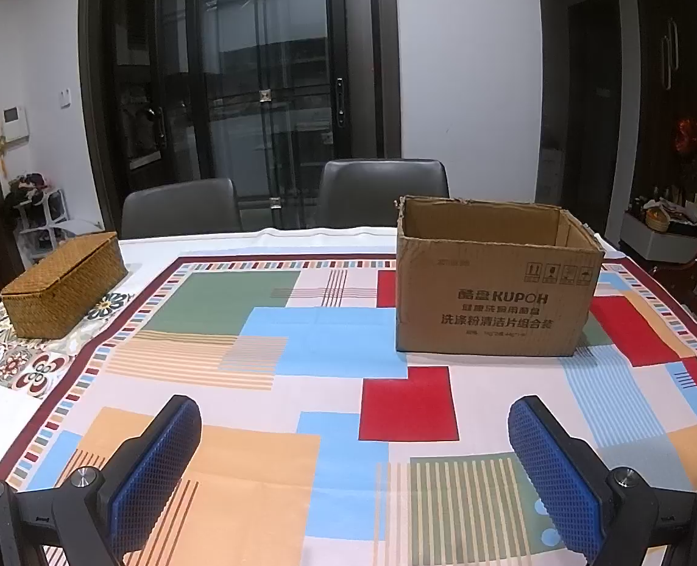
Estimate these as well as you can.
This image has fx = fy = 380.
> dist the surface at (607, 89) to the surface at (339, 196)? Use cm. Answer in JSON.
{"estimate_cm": 270.5}
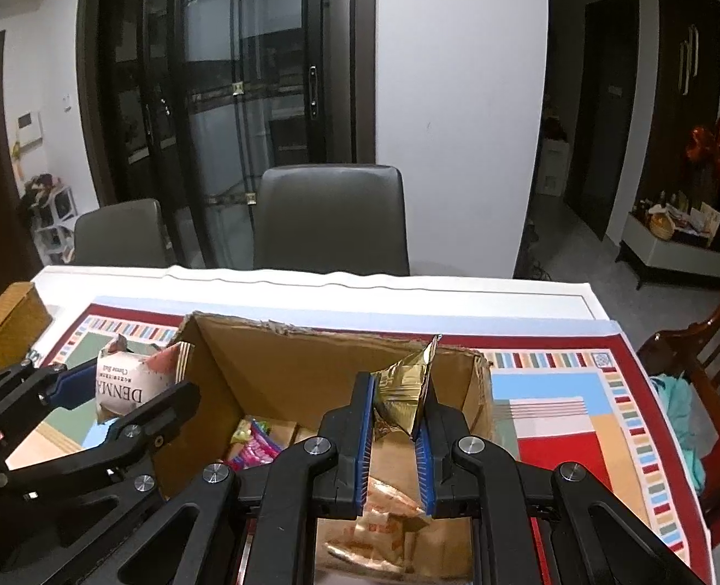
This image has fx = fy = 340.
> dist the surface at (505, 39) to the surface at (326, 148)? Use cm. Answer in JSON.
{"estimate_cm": 80.3}
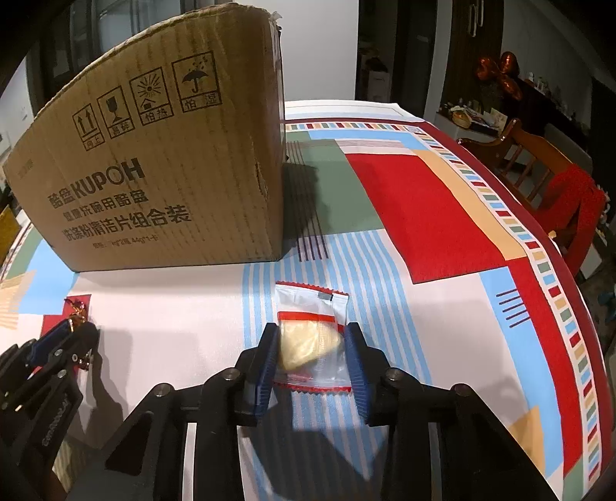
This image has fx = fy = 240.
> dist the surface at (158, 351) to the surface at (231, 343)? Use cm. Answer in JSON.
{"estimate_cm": 5.1}
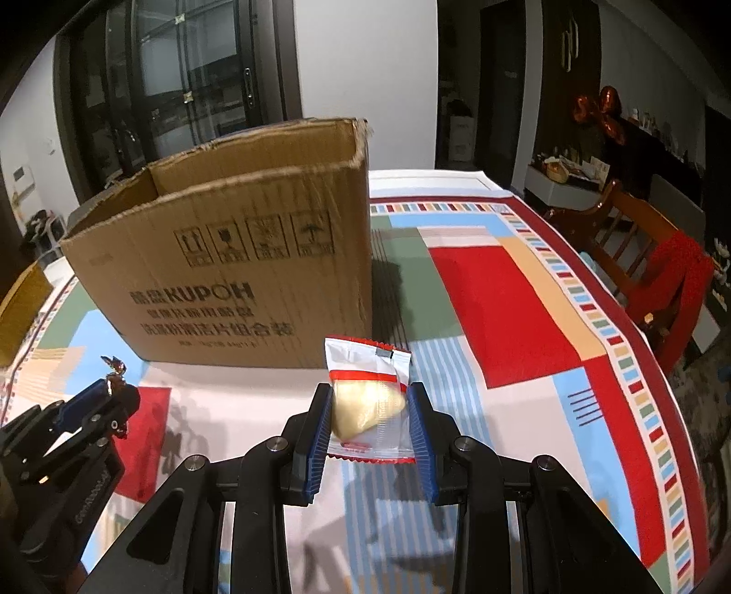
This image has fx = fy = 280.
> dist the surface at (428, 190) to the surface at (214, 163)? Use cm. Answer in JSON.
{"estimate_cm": 35.8}
